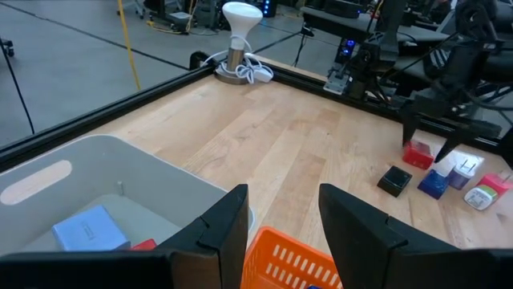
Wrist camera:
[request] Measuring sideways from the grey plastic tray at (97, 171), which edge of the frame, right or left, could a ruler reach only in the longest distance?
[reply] right
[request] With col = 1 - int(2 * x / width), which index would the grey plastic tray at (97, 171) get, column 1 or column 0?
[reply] column 1
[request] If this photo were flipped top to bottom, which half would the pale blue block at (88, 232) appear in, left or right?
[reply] left
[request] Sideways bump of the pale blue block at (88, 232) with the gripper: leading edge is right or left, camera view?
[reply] left
